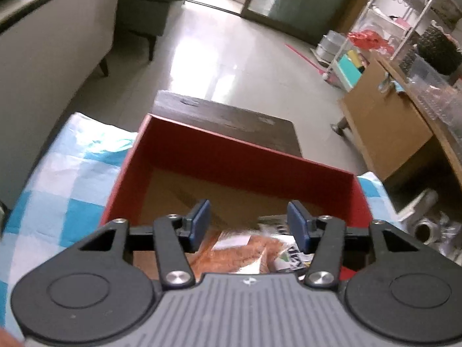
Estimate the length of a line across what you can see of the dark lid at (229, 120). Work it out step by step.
Actual size ≈ 27.5 cm
Edge pixels: (155, 99), (298, 140)
Size in pixels = √((298 - 155)² + (140 - 99)²) = 149 px
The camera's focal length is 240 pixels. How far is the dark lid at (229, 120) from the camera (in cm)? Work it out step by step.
Depth = focal length × actual size / size in pixels = 240 × 27.5 / 149 = 44.3 cm
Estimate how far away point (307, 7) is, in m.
1.610
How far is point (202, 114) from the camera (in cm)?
41.3
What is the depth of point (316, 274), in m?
0.061
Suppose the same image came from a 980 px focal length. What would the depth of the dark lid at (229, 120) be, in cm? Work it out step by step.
Depth = focal length × actual size / size in pixels = 980 × 27.5 / 149 = 180.9 cm
